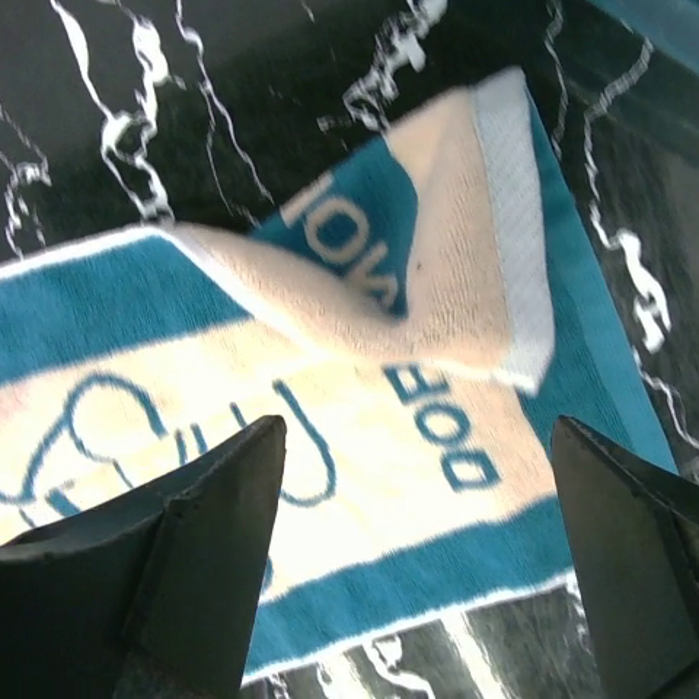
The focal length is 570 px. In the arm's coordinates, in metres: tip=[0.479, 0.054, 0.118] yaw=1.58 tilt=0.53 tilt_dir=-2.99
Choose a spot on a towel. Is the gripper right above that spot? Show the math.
Towel: at (420, 312)
Going straight down, the gripper lands at: (434, 348)
Gap right in the picture: about -0.006 m
Gap up in the picture: about 0.012 m
Picture right, in the arm's axes = (cos(yaw), sin(yaw)) = (cos(1.58), sin(1.58)) = (-0.009, 1.000)
Picture up, in the arm's axes = (-sin(yaw), cos(yaw)) = (-1.000, -0.009)
Move = gap right * picture right + gap up * picture up = -0.006 * (-0.009, 1.000) + 0.012 * (-1.000, -0.009) = (-0.012, -0.006) m
New position = tip + move = (0.479, 0.054) + (-0.012, -0.006) = (0.467, 0.048) m
Distance to move = sqrt((-0.012)^2 + (-0.006)^2) = 0.013 m
Lined up (within 0.02 m)? 0.013 < 0.02, so yes
